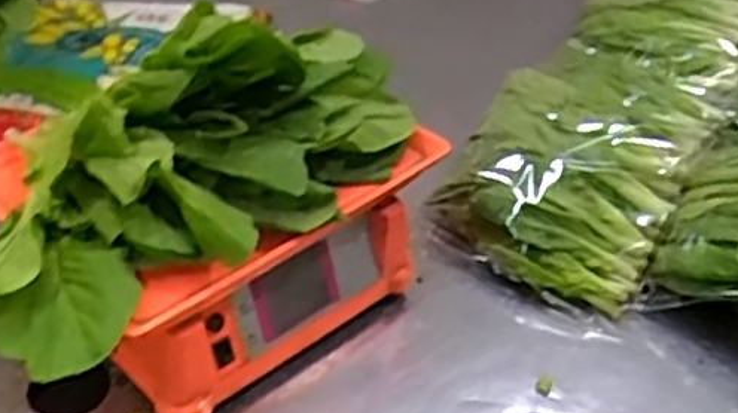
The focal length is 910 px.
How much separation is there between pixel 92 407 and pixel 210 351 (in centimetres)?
10.9

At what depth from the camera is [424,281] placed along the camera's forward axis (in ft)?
2.482

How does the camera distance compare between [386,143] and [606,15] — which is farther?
[606,15]

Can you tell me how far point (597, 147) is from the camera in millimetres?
749

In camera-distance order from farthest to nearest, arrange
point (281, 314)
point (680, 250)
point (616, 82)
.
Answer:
1. point (616, 82)
2. point (680, 250)
3. point (281, 314)

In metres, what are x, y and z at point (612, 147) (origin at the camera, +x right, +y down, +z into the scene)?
(0.199, -0.048, 0.746)

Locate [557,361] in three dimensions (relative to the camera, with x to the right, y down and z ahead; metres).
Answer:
(0.144, 0.119, 0.699)

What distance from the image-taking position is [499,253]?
2.454 ft

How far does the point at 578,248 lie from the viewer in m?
0.731

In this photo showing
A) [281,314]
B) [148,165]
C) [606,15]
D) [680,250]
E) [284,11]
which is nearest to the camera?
[148,165]

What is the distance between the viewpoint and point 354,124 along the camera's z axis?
64.1 cm

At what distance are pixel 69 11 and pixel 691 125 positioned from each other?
0.660 meters

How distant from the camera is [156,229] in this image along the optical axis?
1.839 ft

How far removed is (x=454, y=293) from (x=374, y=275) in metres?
0.086

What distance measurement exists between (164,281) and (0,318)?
100 millimetres

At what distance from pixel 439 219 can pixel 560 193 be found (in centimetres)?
10.5

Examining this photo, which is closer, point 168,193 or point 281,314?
point 168,193

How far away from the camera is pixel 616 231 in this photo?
28.84 inches

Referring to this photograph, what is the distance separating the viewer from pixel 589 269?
0.727m

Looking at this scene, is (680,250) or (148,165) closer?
(148,165)

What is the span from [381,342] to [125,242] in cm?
22.3

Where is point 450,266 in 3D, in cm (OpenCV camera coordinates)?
(6.9, 5.1, 77.5)

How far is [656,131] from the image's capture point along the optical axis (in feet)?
2.479
